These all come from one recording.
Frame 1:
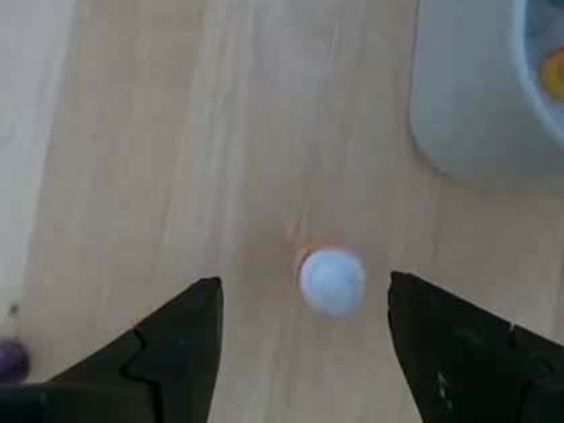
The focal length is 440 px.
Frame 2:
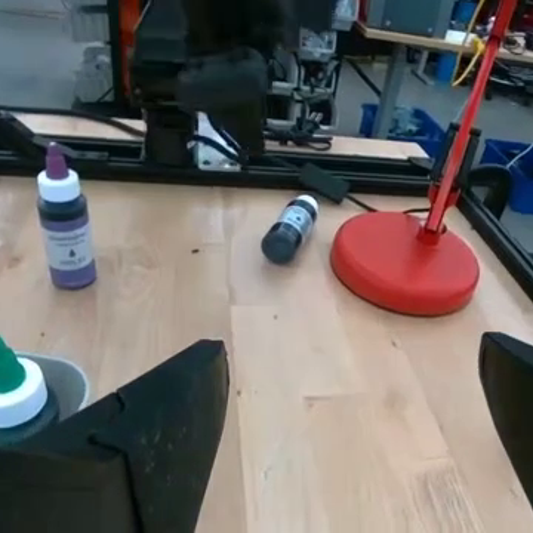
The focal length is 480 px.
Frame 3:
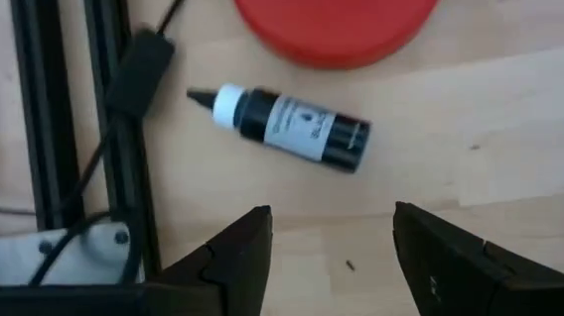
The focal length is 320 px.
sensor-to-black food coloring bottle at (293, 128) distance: 18.6 cm.
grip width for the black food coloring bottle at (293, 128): 3.2 cm.
